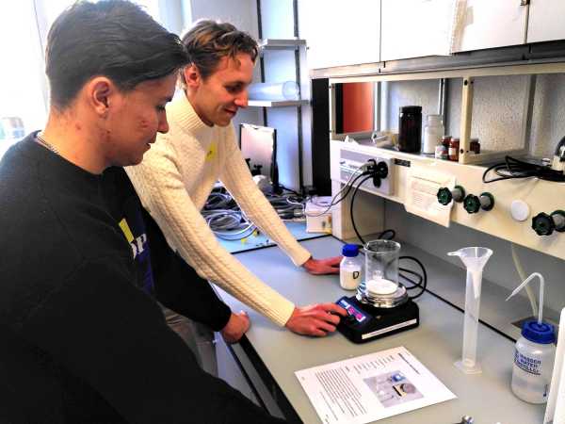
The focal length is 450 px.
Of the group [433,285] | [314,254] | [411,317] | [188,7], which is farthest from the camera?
[188,7]

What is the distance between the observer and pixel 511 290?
134 cm

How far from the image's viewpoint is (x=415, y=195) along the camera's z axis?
1.33 metres

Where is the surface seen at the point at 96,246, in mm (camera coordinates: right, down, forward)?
(-266, 49, 647)

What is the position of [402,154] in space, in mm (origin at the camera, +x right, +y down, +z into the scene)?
(364, -175, 1372)

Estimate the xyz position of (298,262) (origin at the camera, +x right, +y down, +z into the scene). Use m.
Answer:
(0.06, 0.17, 1.53)

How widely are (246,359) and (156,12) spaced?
8.56 ft

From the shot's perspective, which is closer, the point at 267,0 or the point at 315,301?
the point at 315,301

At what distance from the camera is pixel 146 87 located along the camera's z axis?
721mm

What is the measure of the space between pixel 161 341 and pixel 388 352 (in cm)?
59

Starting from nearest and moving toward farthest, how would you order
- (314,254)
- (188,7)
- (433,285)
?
(433,285) < (314,254) < (188,7)

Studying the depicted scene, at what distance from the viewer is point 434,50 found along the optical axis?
106 centimetres

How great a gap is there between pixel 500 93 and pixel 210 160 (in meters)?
0.91

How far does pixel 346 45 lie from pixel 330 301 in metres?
0.78

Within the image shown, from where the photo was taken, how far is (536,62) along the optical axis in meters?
0.90

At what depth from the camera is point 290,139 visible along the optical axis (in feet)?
8.82

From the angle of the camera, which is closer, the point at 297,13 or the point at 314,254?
the point at 314,254

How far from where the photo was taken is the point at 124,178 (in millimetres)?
1018

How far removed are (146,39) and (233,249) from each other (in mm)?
1139

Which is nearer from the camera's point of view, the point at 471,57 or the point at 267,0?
the point at 471,57

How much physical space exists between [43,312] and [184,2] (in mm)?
2886

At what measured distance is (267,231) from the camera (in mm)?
1571

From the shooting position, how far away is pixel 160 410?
2.26ft
